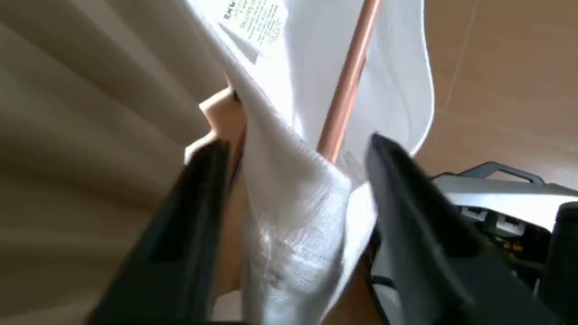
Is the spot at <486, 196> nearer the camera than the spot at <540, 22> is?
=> Yes.
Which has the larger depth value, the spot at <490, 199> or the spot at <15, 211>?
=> Between the spot at <490, 199> and the spot at <15, 211>, the greater distance from the camera belongs to the spot at <490, 199>.
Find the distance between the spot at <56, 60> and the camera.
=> The distance from the camera to the spot at <56, 60> is 68.3 centimeters.
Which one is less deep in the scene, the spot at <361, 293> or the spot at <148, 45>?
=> The nearer to the camera, of the spot at <361, 293> and the spot at <148, 45>, is the spot at <148, 45>.
